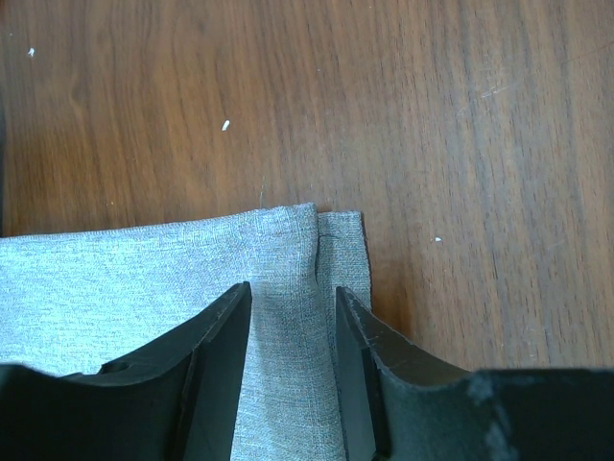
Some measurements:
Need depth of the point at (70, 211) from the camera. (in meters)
0.210

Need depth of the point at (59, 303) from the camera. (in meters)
0.188

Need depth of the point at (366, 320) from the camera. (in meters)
0.106

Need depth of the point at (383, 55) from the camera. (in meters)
0.160

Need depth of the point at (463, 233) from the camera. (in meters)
0.150

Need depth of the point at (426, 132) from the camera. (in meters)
0.154

